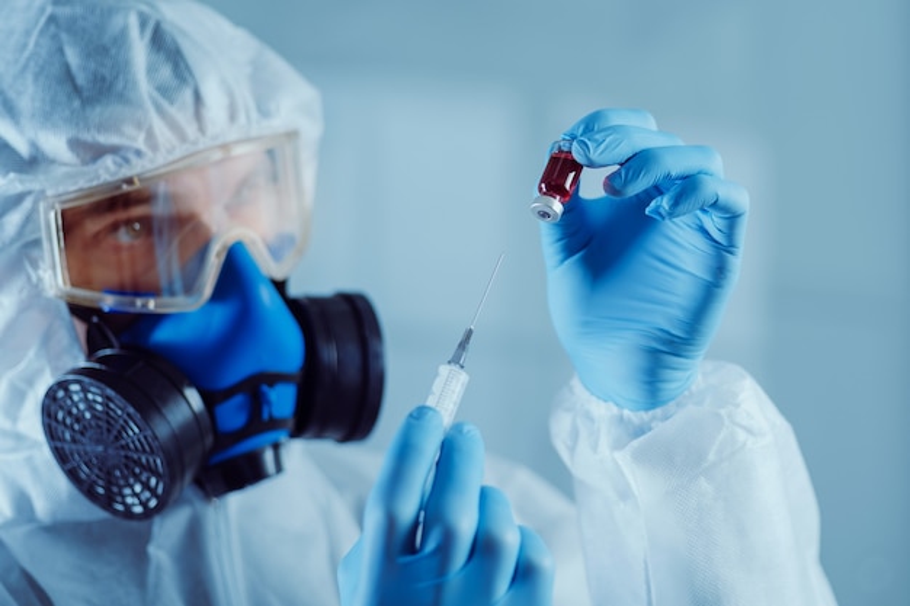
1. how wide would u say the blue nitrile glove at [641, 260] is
I'd estimate 10.3 cm.
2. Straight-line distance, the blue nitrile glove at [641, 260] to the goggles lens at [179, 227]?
Approximately 27.8 cm.
